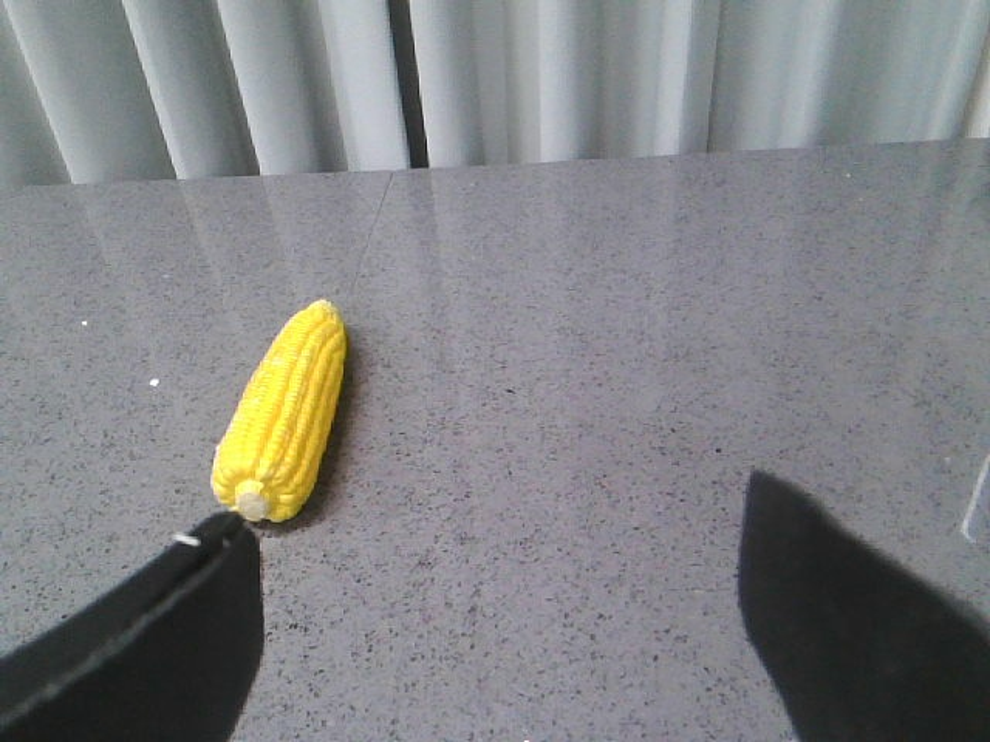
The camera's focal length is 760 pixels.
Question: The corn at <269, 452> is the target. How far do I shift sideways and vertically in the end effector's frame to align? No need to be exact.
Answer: It's 11 centimeters to the left and 10 centimeters down in the gripper's frame.

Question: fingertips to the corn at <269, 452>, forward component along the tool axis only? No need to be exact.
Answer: Close to 23 centimeters.

